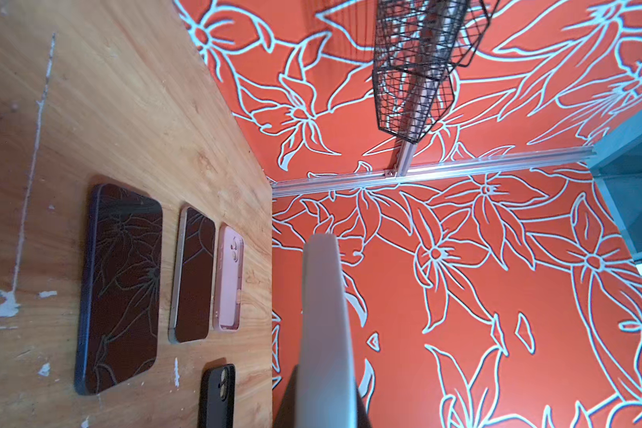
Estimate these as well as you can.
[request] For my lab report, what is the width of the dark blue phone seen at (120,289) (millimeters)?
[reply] ~66 mm
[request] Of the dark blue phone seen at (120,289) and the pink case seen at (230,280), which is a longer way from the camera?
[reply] The pink case
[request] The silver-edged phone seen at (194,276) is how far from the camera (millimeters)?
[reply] ~320 mm
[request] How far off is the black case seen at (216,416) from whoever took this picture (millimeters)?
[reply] ~345 mm
